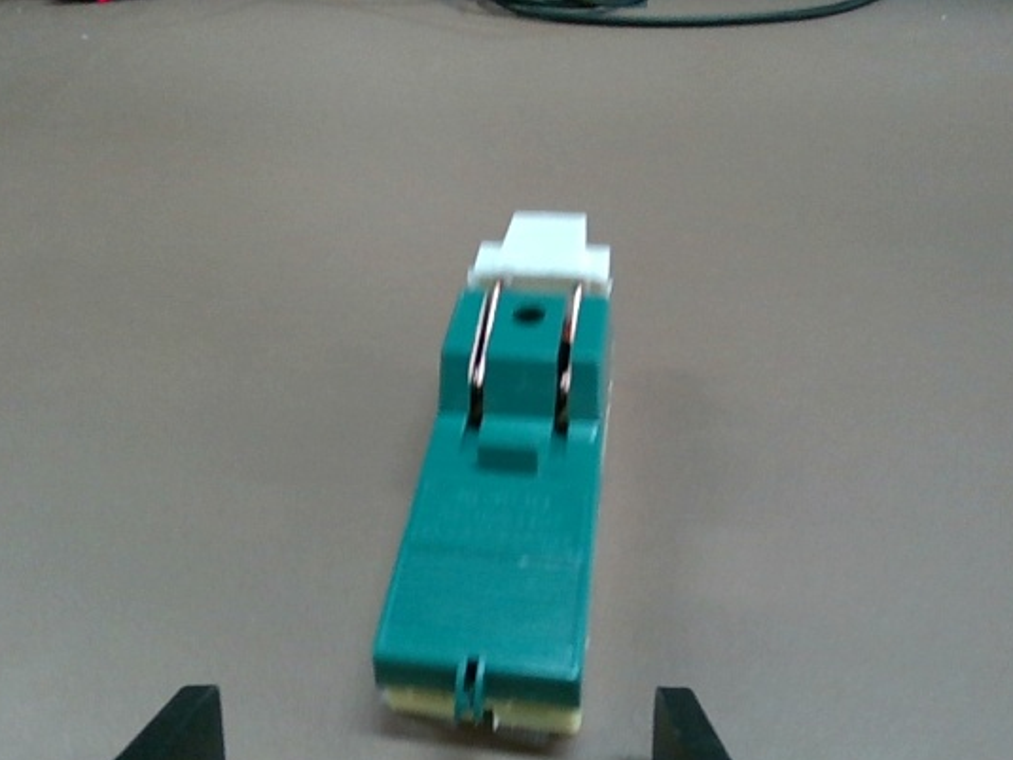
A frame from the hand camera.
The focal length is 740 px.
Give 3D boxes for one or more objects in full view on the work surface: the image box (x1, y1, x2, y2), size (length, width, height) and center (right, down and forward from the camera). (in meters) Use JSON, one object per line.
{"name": "teal plastic device", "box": [373, 214, 612, 733], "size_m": [0.136, 0.042, 0.049], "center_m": [0.003, 0.018, 0.189]}

